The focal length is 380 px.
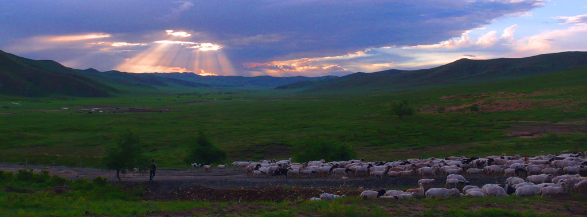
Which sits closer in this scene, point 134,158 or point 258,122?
point 134,158

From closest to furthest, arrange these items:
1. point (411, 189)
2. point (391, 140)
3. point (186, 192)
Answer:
point (411, 189), point (186, 192), point (391, 140)

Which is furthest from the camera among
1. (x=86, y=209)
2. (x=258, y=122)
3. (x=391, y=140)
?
(x=258, y=122)

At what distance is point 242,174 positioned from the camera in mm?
25969

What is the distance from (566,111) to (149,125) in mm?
74242

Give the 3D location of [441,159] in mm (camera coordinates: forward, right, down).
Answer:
(26062, 10088, 3487)

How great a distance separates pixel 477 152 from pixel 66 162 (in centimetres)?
3610

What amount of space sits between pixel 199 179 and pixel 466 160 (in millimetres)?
16430

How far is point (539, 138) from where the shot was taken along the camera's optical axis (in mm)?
40344

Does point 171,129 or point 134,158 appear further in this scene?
point 171,129

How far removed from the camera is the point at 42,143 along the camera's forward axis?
48.0m

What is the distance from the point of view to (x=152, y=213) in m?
12.5

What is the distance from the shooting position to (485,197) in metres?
14.1

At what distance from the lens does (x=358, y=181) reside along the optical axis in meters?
20.0

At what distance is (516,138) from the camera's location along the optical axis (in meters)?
42.5

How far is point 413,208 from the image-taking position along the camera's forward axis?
42.2 feet

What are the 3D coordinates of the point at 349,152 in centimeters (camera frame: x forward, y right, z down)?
(3378, 495, 386)

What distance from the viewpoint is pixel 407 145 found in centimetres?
4347

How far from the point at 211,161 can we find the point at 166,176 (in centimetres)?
861

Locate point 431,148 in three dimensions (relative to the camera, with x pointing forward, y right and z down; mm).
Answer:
(41188, 14952, 4334)

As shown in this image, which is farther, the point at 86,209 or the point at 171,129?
the point at 171,129

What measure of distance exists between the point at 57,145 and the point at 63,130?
20013 millimetres

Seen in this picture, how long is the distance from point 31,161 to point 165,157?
36.8 feet
